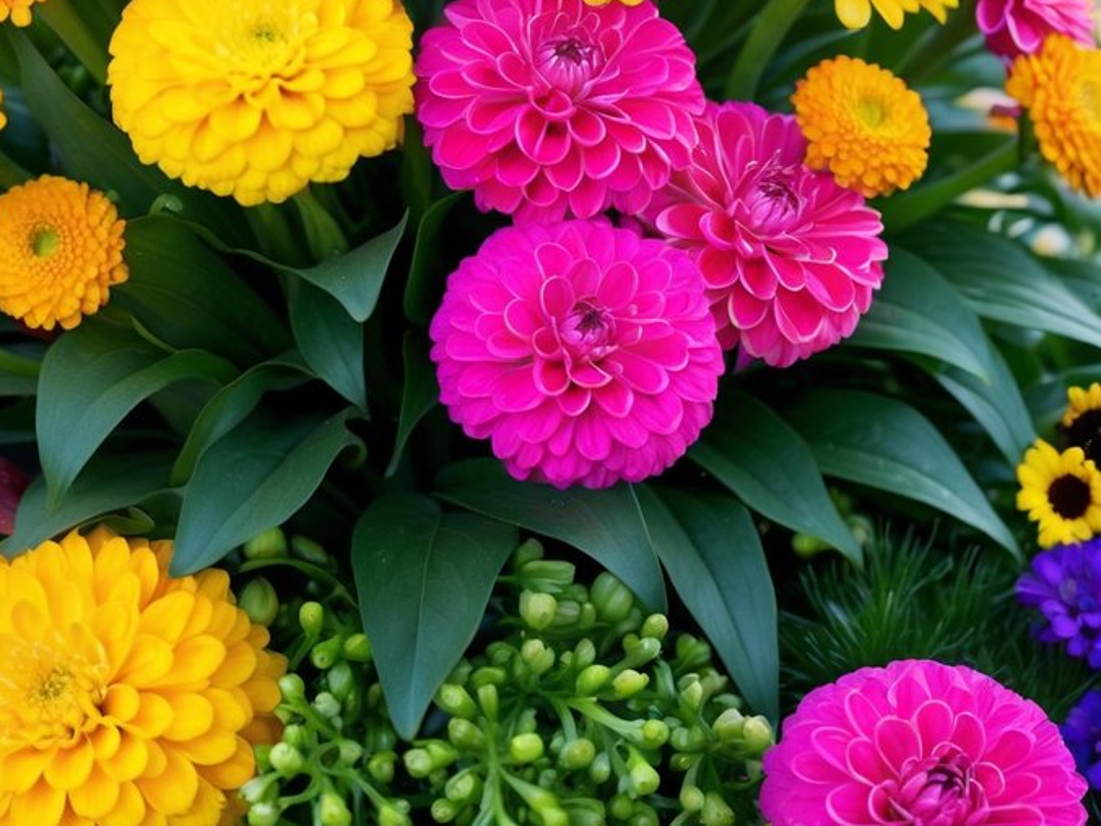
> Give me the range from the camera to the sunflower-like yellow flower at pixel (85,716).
That's 73.3 centimetres.
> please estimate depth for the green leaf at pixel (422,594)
About 75.6 centimetres.
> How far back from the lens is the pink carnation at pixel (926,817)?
The camera is 71.1 centimetres from the pink carnation at pixel (926,817).
